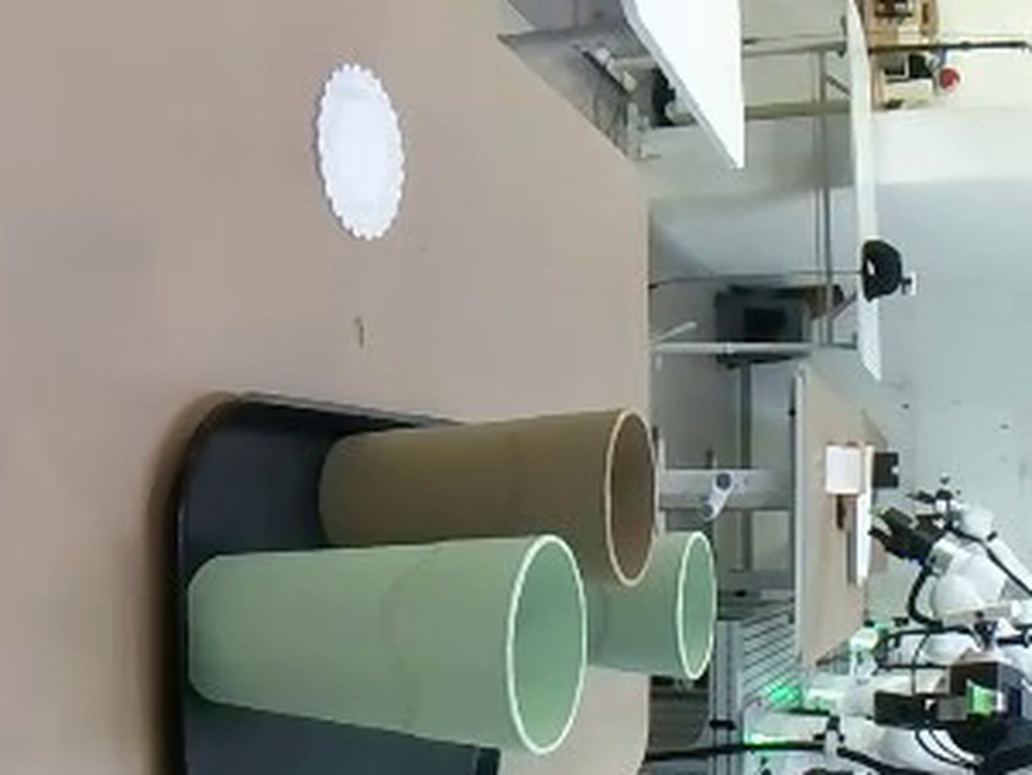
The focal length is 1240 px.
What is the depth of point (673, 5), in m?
1.34
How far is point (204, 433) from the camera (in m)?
0.50
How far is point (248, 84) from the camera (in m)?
0.51
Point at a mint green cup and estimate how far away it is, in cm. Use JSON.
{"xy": [450, 642], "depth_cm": 43.5}
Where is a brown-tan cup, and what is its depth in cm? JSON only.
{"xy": [543, 474], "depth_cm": 55.8}
